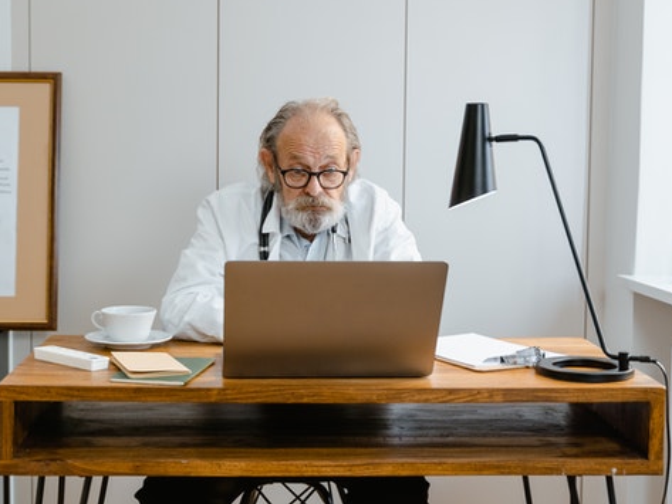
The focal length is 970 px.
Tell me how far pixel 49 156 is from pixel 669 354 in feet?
6.85

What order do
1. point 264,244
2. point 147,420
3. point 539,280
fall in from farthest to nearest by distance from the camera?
point 539,280 → point 264,244 → point 147,420

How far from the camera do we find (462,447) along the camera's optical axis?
1901 millimetres

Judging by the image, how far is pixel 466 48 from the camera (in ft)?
10.5

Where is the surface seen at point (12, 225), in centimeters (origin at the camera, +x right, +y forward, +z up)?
(-106, 312, 9)

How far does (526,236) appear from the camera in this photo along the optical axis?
10.7ft

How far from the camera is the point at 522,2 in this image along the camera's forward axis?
3.21 meters

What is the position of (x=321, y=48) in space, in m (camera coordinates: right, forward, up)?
(-0.05, 3.17, 0.67)

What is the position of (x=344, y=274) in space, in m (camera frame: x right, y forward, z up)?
(0.02, 1.75, -0.04)

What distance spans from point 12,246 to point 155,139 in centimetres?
58

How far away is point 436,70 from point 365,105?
26cm

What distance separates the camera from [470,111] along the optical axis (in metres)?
2.03

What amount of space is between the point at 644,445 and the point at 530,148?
5.12 ft

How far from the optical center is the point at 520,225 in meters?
3.27

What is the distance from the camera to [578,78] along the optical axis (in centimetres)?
325

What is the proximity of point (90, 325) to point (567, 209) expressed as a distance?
1650 mm

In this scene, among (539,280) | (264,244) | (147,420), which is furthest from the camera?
(539,280)

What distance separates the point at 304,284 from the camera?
5.73 ft

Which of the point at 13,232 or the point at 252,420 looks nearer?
the point at 252,420

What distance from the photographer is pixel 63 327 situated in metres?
3.21

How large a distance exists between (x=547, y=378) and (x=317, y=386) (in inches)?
18.6

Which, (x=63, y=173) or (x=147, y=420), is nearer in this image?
(x=147, y=420)
